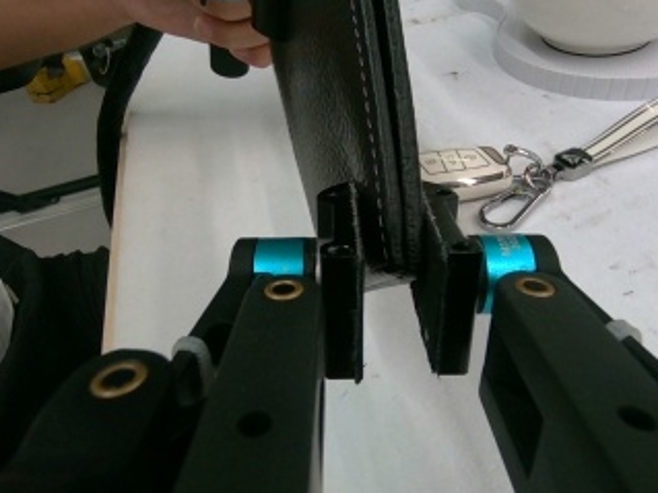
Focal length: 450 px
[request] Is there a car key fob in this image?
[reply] yes
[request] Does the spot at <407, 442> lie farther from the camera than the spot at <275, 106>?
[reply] no
